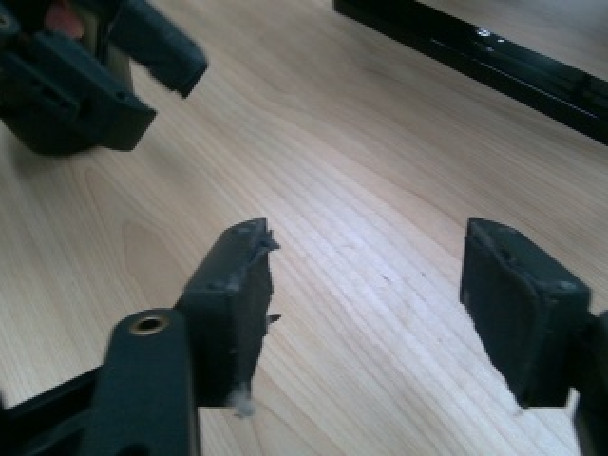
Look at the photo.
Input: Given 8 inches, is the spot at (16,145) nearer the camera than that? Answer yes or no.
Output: No.
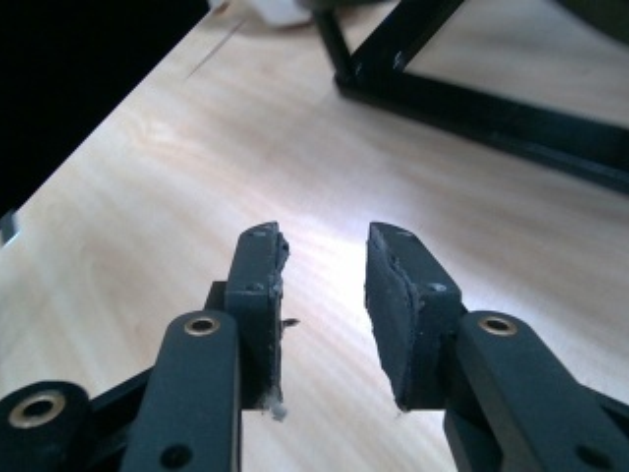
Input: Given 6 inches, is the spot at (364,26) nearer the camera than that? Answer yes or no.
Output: No.
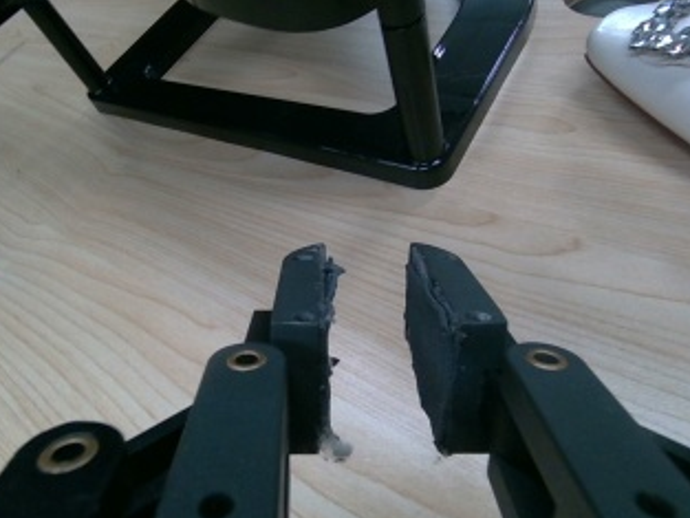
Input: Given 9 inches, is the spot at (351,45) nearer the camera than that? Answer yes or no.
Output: No.
